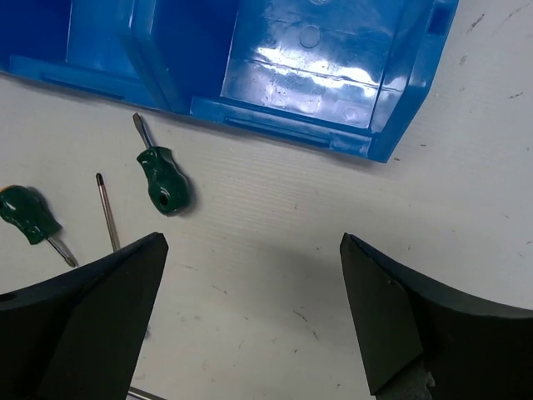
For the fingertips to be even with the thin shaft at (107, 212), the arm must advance 0.110 m.
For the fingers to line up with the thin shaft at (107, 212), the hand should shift 0.149 m to the left.
